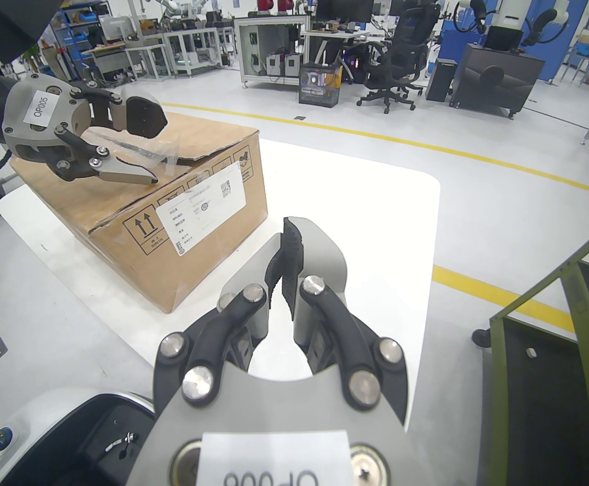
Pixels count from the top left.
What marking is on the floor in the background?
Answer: There is a yellow line running across the floor.
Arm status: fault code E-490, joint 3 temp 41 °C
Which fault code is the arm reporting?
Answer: E-490
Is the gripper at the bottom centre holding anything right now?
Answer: No, its fingers are empty.
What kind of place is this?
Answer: A robotics lab or workshop.
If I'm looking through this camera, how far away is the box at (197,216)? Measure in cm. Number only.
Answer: 27.5
